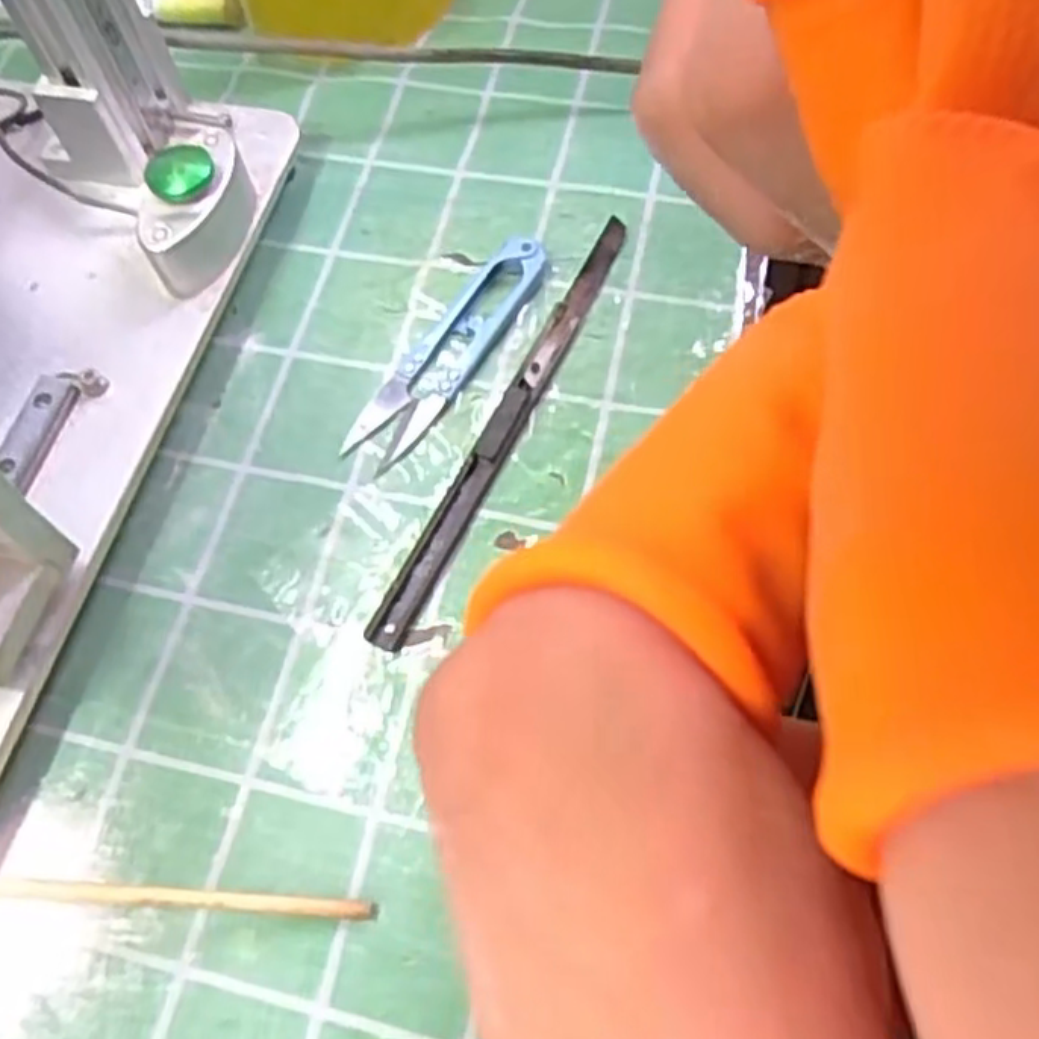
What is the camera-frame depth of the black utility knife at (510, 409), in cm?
32.8
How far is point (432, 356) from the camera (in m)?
0.336
